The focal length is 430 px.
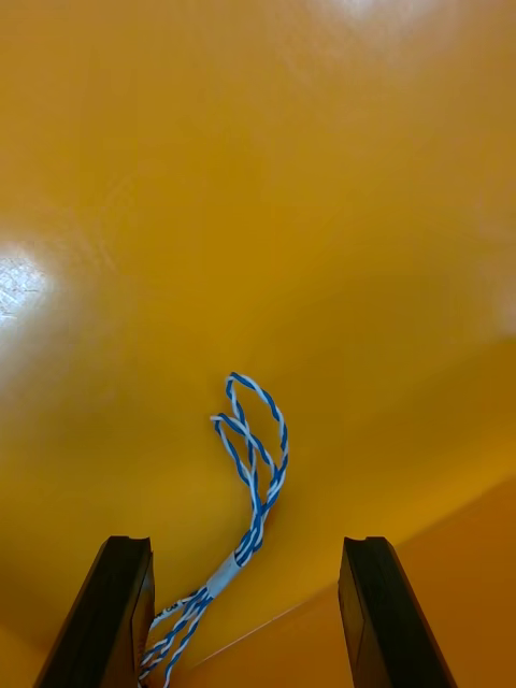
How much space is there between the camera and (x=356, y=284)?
0.387 feet

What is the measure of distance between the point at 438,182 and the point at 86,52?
0.091 m

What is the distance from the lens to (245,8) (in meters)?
0.095

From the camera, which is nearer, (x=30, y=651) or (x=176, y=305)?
(x=176, y=305)

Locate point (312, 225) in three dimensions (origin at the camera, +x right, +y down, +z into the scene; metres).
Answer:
(0.017, -0.031, 0.112)

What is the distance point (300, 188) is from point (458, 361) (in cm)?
7.0

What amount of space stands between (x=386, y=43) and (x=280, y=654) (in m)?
0.193

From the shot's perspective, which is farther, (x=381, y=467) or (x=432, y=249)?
(x=381, y=467)

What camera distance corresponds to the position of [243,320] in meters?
0.120

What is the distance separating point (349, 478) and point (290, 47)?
124 millimetres

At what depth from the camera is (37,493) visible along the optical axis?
139mm

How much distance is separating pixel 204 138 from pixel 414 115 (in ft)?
0.171

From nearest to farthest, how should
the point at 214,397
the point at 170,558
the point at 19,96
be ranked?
the point at 19,96 → the point at 214,397 → the point at 170,558

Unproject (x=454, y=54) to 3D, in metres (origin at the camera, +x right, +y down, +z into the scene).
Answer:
(0.049, -0.069, 0.099)

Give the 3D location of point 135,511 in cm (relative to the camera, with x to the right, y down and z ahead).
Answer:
(-3.8, 5.7, 14.2)

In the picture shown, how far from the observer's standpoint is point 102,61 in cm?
9.8

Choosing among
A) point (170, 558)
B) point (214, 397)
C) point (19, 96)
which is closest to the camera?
point (19, 96)

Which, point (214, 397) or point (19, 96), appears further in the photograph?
point (214, 397)

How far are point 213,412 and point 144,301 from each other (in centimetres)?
3.9

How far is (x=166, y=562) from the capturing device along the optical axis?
15.1 cm

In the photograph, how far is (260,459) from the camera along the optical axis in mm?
136

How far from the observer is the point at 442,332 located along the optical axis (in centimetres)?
12.4

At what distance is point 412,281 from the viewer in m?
0.118
